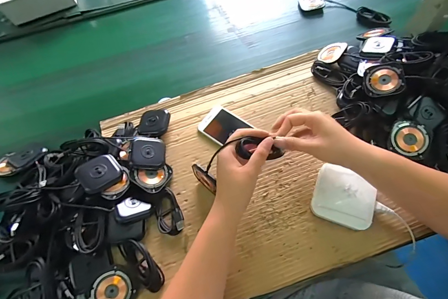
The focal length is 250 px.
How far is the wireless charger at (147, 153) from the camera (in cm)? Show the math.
Endpoints: (129, 153), (165, 153)
Physical span ≈ 6.3 cm
Apparent span = 165 - 129 = 36 px
Distance from the camera = focal length * physical span / apparent span = 250 * 6.3 / 36 = 43.8 cm
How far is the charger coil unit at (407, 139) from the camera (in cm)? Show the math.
Endpoints: (389, 139), (430, 139)
Physical span ≈ 6.7 cm
Apparent span = 430 - 389 = 41 px
Distance from the camera = focal length * physical span / apparent span = 250 * 6.7 / 41 = 40.9 cm
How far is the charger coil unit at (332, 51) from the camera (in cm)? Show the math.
Endpoints: (317, 60), (347, 44)
Physical span ≈ 7.3 cm
Apparent span = sqrt((347 - 317)^2 + (60 - 44)^2) = 34 px
Distance from the camera = focal length * physical span / apparent span = 250 * 7.3 / 34 = 53.7 cm
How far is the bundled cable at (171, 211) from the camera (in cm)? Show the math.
Endpoints: (165, 188), (175, 235)
Physical span ≈ 7.9 cm
Apparent span = sqrt((175 - 165)^2 + (235 - 188)^2) = 48 px
Distance from the camera = focal length * physical span / apparent span = 250 * 7.9 / 48 = 41.1 cm
